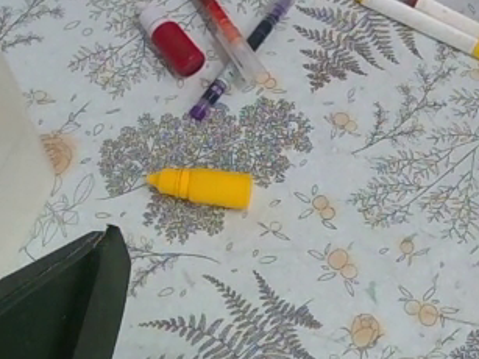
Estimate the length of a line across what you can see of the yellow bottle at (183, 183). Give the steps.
Physical size ≈ 6.0 cm
Endpoints: (147, 179), (250, 192)
Apparent size = sqrt((250 - 147)^2 + (192 - 179)^2) = 104 px
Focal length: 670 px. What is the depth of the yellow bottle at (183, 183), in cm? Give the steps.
Depth = focal length * physical size / apparent size = 670 * 6.0 / 104 = 38.7 cm
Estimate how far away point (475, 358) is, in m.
0.38
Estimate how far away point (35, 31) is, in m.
0.44
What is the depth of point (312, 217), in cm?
40.6
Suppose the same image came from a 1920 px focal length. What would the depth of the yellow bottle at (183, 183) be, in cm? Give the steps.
Depth = focal length * physical size / apparent size = 1920 * 6.0 / 104 = 110.8 cm
